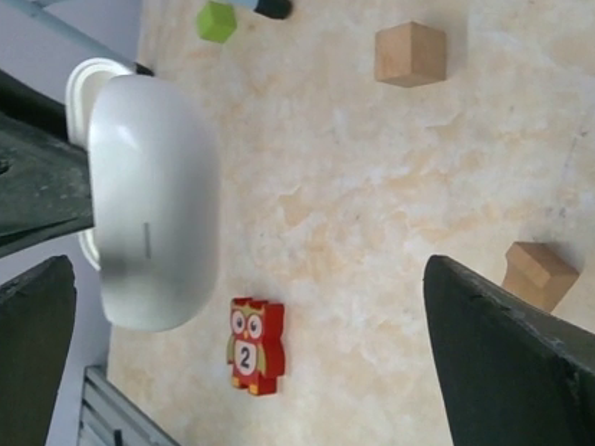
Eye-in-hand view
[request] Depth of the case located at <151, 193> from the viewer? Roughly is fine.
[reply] About 0.14 metres.
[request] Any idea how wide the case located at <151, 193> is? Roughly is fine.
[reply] About 0.03 metres.
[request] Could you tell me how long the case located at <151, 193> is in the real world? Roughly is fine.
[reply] About 0.06 metres.
